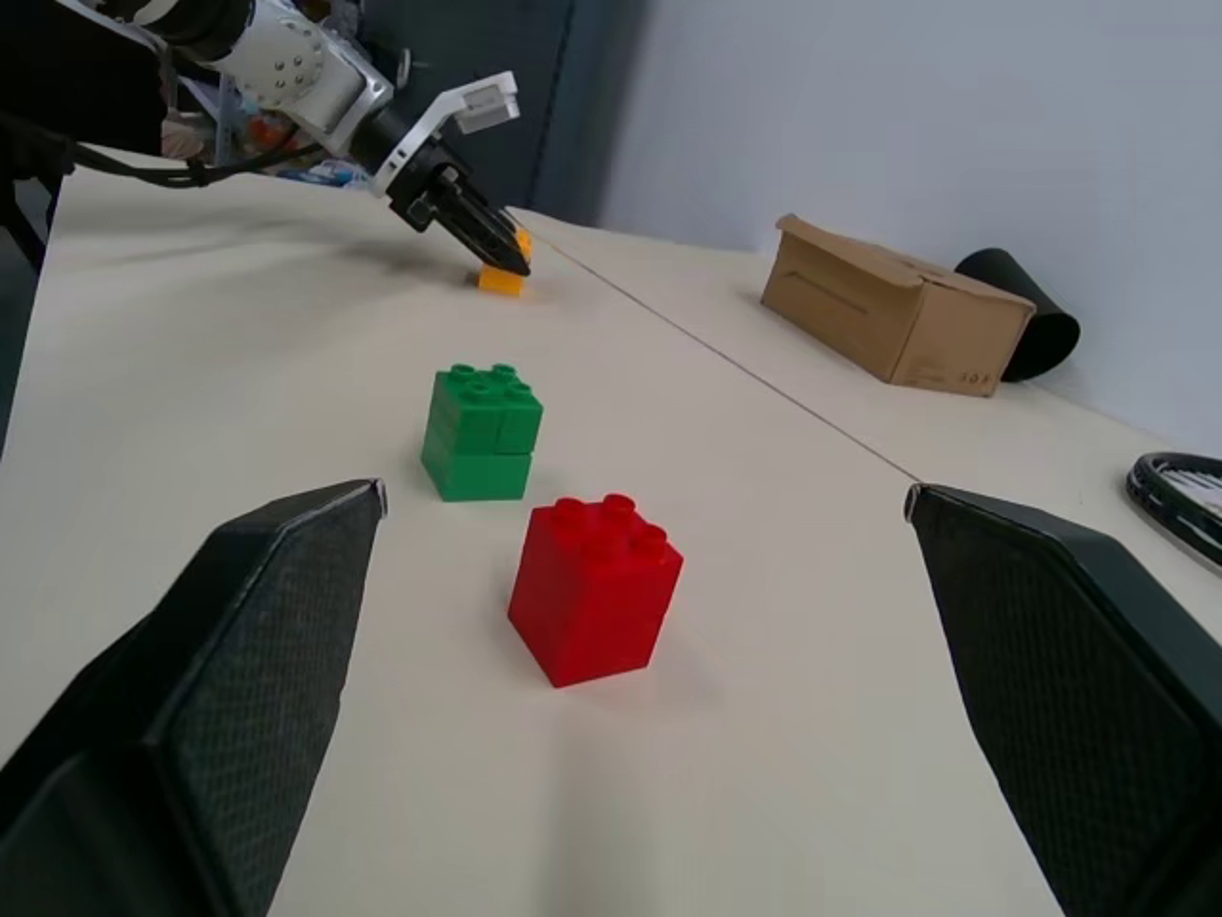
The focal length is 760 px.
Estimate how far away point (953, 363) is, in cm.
60.3
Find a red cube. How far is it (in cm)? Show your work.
Location: (600, 568)
Edges: (571, 682), (618, 495)
Apparent size = sqrt((618 - 571)^2 + (682 - 495)^2) = 193 px
True size ≈ 5.2 cm
Depth = focal length * true size / apparent size = 760 * 5.2 / 193 = 20.5 cm
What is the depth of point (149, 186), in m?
0.53
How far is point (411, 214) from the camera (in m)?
0.48
